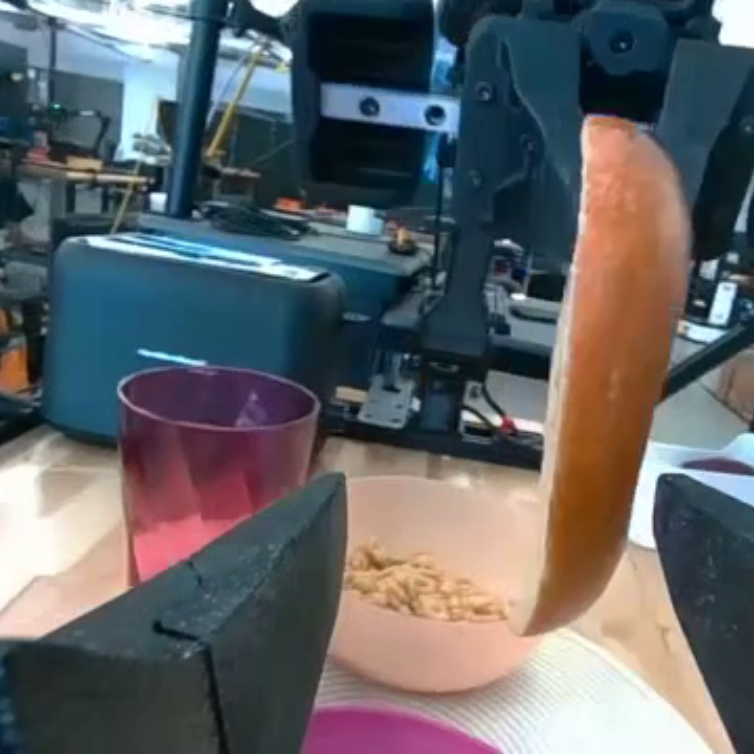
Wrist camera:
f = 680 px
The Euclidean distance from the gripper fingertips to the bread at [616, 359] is 3 cm.
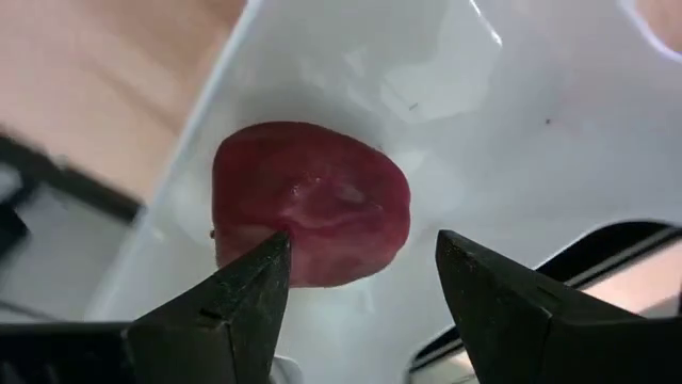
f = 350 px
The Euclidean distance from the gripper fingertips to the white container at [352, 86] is 7 cm.
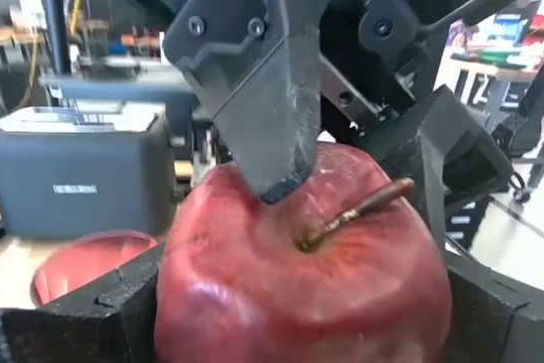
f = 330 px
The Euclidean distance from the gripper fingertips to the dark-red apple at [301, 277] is 5 cm.
